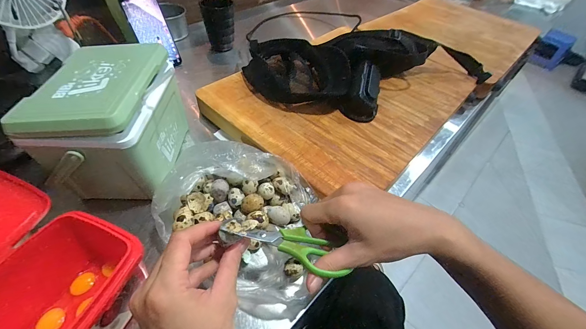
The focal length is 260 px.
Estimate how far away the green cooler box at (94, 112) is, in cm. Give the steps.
Edge pixels: (1, 125), (188, 125)
True span: about 25.9 cm
Span in the image = 188 - 1 = 187 px
Distance = focal length * true span / span in the image = 260 * 25.9 / 187 = 36.0 cm
